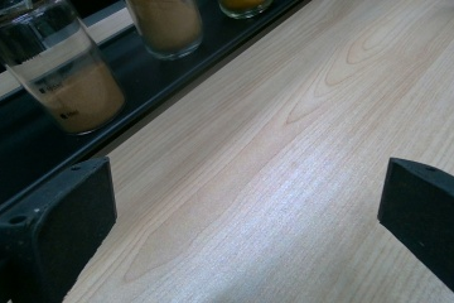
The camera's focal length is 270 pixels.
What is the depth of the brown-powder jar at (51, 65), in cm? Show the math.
True size ≈ 5.1 cm
Opposite edges: (20, 84), (93, 40)
Size in pixels = √((93 − 20)² + (84 − 40)²) = 85 px
Depth = focal length × true size / size in pixels = 270 × 5.1 / 85 = 16.2 cm
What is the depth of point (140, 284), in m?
0.12
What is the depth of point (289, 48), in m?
0.24
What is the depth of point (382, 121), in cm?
14.8
